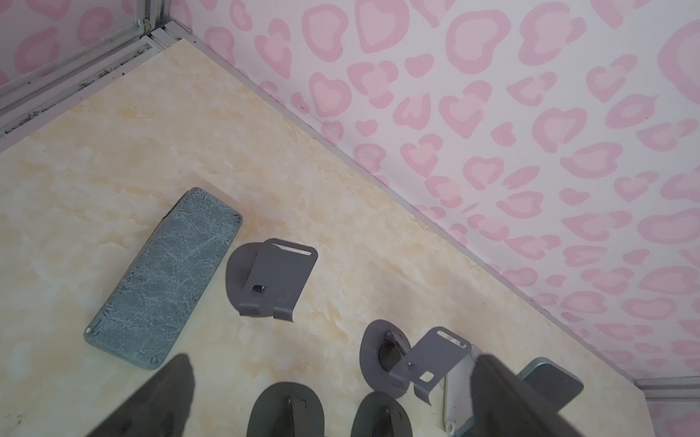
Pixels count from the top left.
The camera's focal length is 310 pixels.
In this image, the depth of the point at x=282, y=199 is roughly 0.42 m.
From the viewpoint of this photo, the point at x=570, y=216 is 0.51 m away.
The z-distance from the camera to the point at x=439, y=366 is 0.36 m.
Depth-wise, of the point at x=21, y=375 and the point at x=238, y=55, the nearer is the point at x=21, y=375.
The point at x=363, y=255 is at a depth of 0.46 m.
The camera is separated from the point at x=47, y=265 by 0.27 m.
